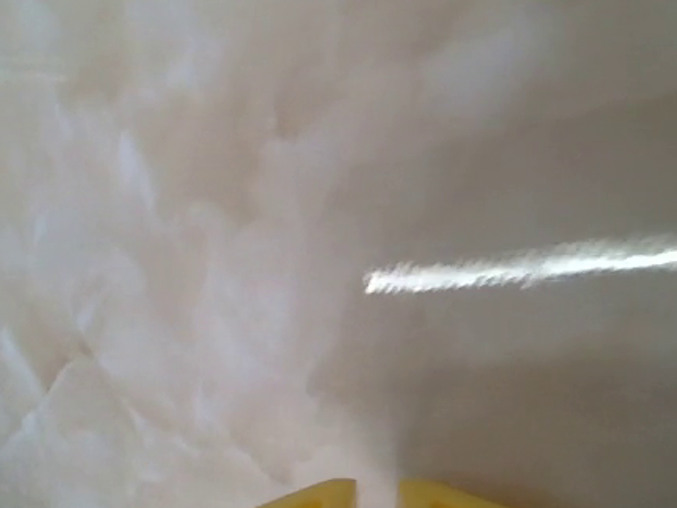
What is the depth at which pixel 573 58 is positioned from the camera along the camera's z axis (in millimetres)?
73

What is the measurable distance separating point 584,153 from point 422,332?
35 mm

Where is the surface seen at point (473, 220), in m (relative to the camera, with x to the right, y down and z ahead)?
(0.018, -0.004, 0.084)

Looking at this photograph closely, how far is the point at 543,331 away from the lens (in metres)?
0.08

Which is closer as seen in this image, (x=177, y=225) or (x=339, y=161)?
(x=339, y=161)

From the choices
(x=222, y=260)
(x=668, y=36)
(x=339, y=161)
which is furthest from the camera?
(x=222, y=260)

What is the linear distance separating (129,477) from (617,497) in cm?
11.6

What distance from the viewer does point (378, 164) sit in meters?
0.09

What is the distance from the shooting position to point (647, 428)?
73 millimetres

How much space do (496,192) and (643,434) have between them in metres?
0.04

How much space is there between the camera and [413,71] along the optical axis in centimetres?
8.7

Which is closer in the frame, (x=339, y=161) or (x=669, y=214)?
(x=669, y=214)

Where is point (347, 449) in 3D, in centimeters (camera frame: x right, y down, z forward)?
(0.1, 3.3, 10.5)

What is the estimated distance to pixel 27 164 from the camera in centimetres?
15.7

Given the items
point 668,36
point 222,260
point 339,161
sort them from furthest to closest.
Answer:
point 222,260 > point 339,161 > point 668,36

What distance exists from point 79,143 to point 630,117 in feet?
0.38

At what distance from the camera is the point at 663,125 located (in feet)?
0.22

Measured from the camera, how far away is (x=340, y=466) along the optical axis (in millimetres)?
106

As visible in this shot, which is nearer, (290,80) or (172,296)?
(290,80)

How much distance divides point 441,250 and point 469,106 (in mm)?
20

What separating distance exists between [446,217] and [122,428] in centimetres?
10.3

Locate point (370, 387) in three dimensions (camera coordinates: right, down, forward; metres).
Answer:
(0.005, 0.022, 0.100)

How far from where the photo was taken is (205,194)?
0.12 metres
